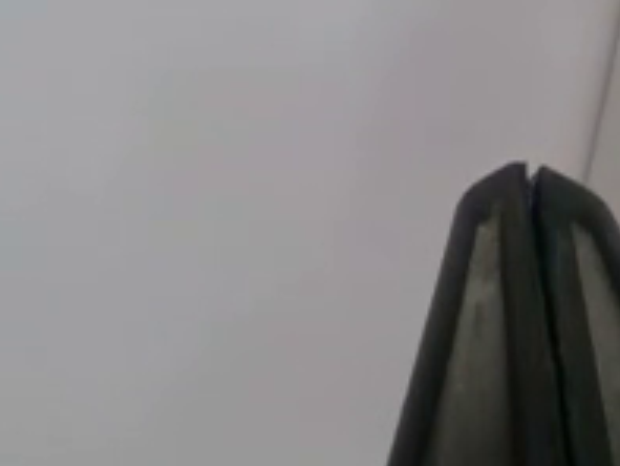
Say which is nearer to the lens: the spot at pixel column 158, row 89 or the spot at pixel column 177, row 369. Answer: The spot at pixel column 158, row 89
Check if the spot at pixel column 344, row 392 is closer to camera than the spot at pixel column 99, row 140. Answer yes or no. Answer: No
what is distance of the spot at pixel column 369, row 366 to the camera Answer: Roughly 64.5 cm
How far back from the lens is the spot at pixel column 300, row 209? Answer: Roughly 57.3 cm
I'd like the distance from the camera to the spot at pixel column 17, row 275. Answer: Roughly 61.5 cm
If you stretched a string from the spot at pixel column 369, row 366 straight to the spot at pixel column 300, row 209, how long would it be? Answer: Roughly 12.7 cm
